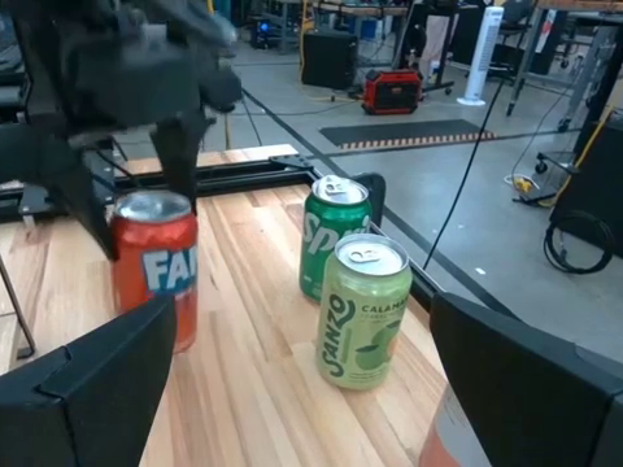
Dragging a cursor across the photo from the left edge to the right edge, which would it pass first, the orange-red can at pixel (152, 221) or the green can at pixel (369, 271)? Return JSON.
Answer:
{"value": "the orange-red can"}
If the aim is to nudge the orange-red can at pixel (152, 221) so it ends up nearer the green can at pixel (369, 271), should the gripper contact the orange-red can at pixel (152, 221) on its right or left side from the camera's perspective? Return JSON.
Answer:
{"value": "left"}
